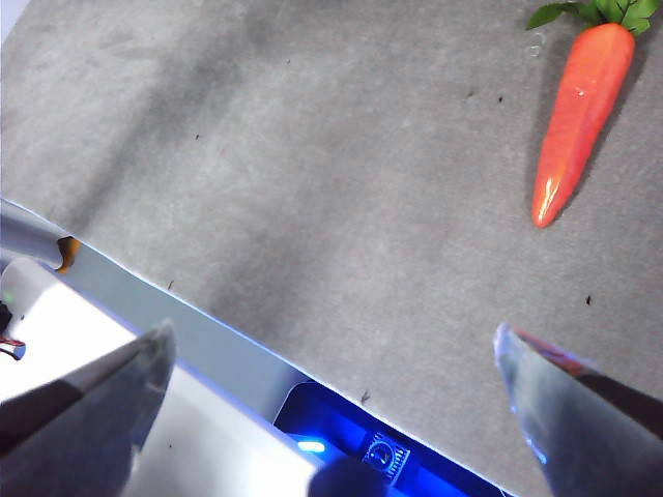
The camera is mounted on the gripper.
Quick one: fingertip distance to the carrot at pixel (602, 51)? Approx. 28.5 centimeters.
